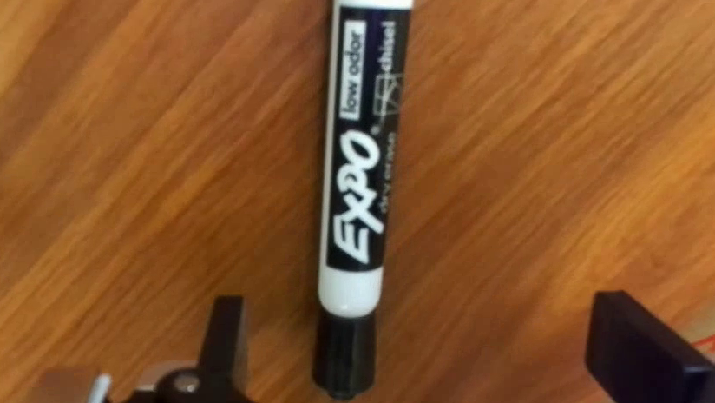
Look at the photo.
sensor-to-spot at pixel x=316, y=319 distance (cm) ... 18.7
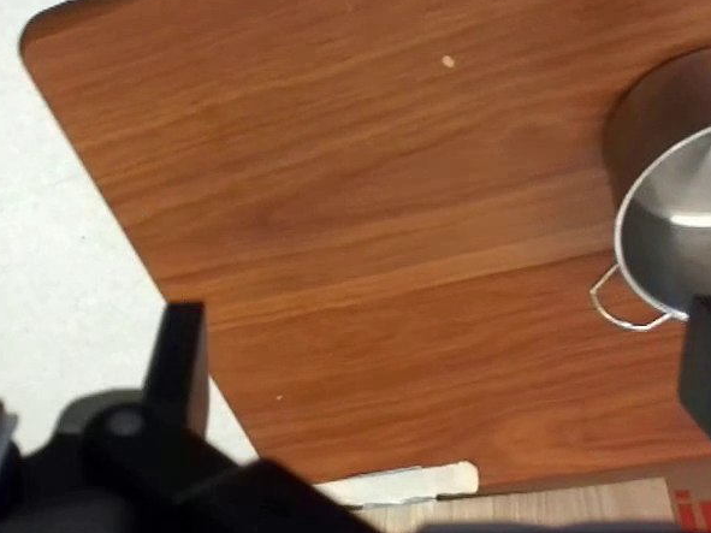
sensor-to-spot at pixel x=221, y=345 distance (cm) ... 49.6
